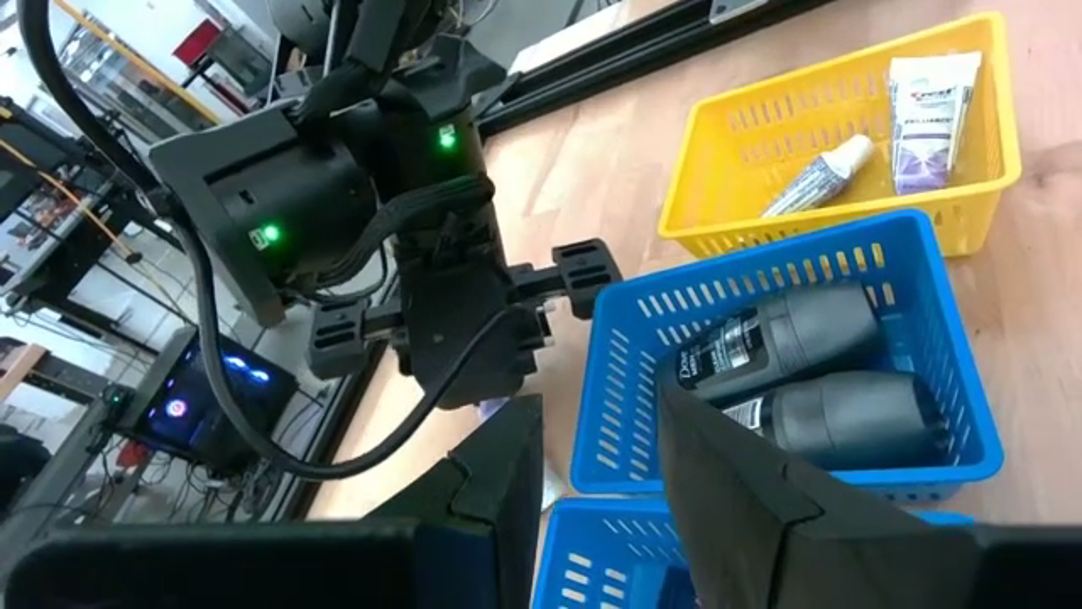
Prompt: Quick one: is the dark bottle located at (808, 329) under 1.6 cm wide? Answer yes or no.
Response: no

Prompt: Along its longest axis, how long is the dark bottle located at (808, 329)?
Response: around 9.0 cm

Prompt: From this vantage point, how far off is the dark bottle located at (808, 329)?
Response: The depth is 23.1 cm.

